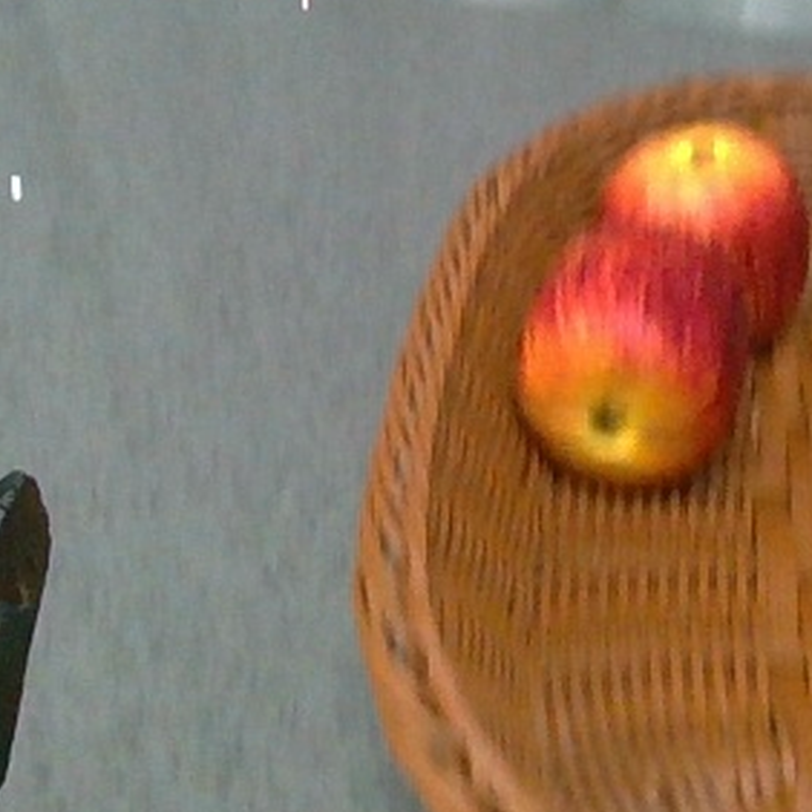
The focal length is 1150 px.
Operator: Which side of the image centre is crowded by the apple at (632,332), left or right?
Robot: right
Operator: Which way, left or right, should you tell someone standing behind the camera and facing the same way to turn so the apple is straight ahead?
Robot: right
